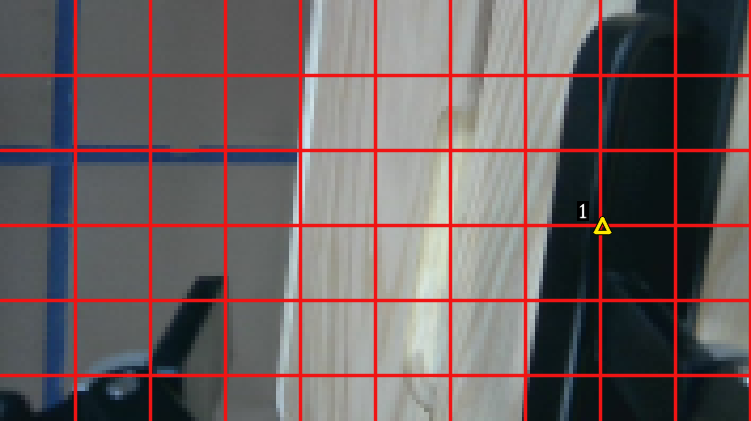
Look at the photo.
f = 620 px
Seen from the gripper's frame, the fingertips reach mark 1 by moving 4 centimeters to the right, 2 centimeters up and 1 centimeter back.
